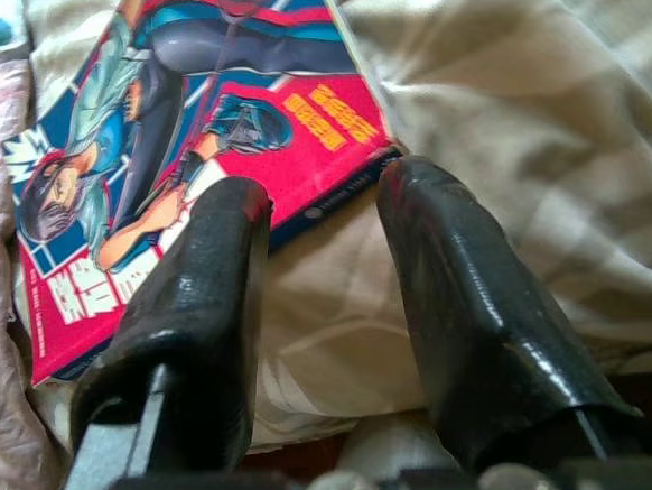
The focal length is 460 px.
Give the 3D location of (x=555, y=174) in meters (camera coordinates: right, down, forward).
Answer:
(0.063, -0.019, 0.122)

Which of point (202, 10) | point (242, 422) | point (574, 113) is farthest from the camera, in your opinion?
point (202, 10)

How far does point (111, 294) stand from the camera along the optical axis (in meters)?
0.20

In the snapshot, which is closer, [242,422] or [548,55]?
[242,422]

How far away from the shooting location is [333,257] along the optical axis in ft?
0.49

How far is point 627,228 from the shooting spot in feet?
0.40

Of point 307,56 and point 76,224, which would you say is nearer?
point 307,56

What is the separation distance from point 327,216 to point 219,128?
64mm

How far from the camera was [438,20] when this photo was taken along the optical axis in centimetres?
13.3

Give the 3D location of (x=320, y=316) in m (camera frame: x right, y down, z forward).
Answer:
(-0.002, 0.026, 0.158)

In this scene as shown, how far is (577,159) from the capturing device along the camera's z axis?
119 millimetres

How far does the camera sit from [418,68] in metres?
0.14

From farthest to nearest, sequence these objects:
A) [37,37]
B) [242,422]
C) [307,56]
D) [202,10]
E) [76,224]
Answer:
[37,37] → [76,224] → [202,10] → [307,56] → [242,422]

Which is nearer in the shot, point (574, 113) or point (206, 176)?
point (574, 113)

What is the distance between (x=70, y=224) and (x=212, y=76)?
0.11 meters

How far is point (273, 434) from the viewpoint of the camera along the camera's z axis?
0.21 m

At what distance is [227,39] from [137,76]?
0.06m

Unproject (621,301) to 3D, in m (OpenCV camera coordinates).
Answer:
(0.087, 0.016, 0.130)

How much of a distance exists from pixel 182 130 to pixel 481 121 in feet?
0.41

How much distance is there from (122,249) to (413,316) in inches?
6.11

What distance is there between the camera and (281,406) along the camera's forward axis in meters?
0.19

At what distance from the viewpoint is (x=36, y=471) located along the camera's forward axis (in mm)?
250
